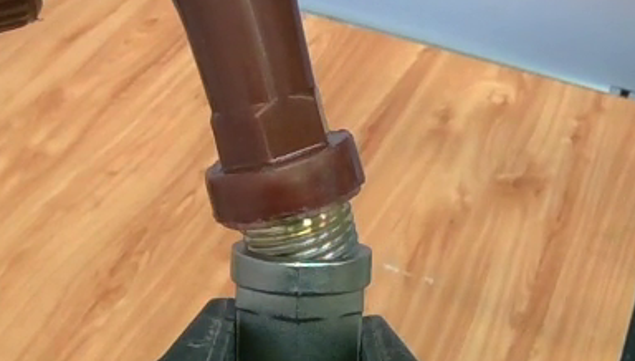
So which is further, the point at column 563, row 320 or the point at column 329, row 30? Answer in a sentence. Looking at the point at column 563, row 320 and the point at column 329, row 30, the one further back is the point at column 329, row 30.
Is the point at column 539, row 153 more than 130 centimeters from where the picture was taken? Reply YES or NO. NO
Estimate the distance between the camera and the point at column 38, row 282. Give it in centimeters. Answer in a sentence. In camera coordinates, the point at column 38, row 282 has a depth of 55.3 centimeters.
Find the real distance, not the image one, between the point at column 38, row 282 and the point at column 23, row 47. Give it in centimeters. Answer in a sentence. The direct distance between the point at column 38, row 282 and the point at column 23, row 47 works out to 33.6 centimeters.
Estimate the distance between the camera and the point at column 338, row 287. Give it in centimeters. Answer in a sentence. The depth of the point at column 338, row 287 is 11.9 centimeters.
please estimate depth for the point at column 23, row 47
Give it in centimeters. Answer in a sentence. The camera sees the point at column 23, row 47 at a depth of 78.2 centimeters.
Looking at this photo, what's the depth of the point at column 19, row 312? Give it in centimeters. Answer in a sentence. Along the camera's viewing axis, the point at column 19, row 312 is 53.2 centimeters out.
